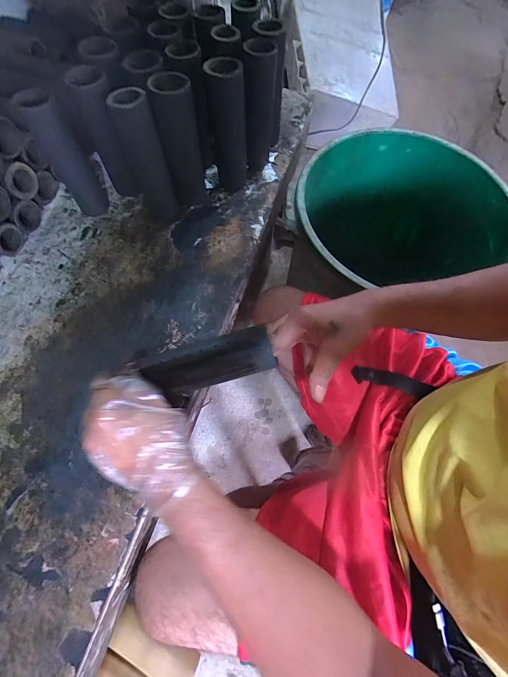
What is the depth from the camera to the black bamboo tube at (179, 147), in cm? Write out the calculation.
Edge pixels: (166, 71), (190, 207)
Physical size parallel to the image plane ≈ 22.2 cm
Size in the image = √((190 − 166)² + (207 − 71)²) = 138 px
Focal length ≈ 300 px
Depth = focal length × physical size ÷ size in the image = 300 × 22.2 ÷ 138 = 48.3 cm
